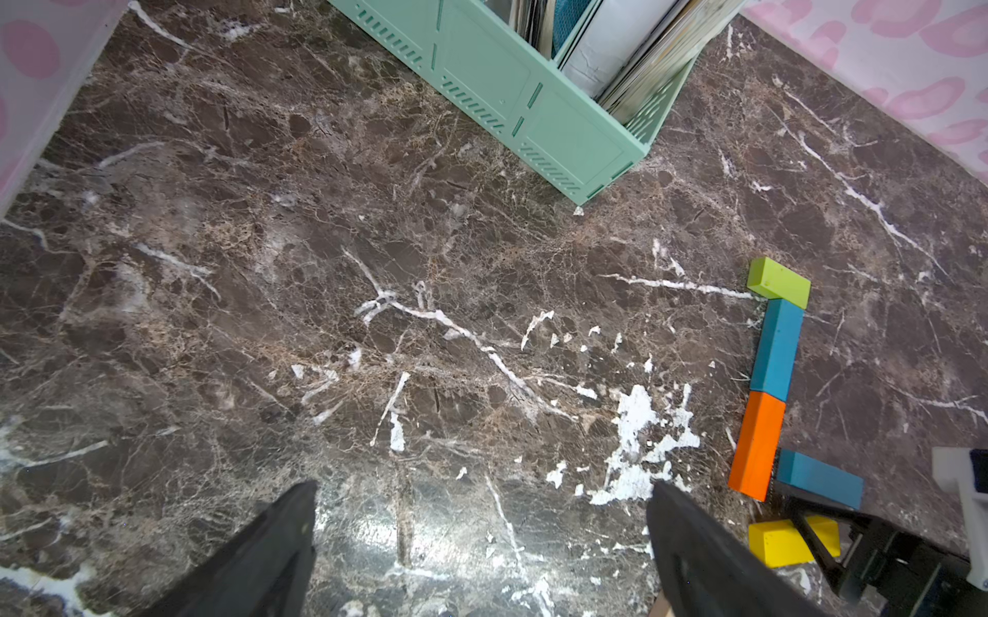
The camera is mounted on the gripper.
How much jaw opening does the teal body block at (783, 315) require? Tell me briefly.

Roughly 3.5 centimeters.

What is the longest measurement of the teal body block at (783, 315)? Tell me briefly.

around 8.9 centimeters

Ignore everything else; how wide is the orange block at (763, 412)? Tell me briefly.

It measures about 3.5 centimeters.

Camera-to-teal body block at (783, 315) range? Tell me briefly.

33.9 centimeters from the camera.

